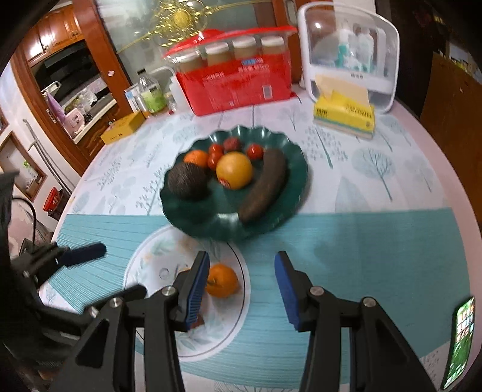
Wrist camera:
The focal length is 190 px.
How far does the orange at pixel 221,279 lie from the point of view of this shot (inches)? 7.3
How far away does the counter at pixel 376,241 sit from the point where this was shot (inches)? 7.8
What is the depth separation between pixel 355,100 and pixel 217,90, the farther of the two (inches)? 4.5
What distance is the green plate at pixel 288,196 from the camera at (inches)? 9.7
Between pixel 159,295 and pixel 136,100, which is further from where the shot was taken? pixel 136,100
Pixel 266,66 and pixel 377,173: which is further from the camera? pixel 266,66
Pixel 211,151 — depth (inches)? 12.6
